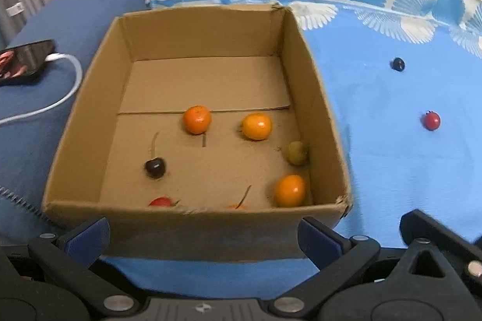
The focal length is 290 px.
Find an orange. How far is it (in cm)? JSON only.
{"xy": [197, 118], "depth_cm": 38.2}
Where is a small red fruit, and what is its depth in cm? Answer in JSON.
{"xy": [431, 120], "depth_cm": 38.1}
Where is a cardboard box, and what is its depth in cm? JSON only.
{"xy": [233, 60], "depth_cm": 48.0}
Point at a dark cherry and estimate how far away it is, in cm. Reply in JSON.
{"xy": [156, 167], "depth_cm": 34.7}
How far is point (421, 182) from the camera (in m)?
0.338
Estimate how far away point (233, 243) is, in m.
0.271
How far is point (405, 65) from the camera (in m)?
0.463
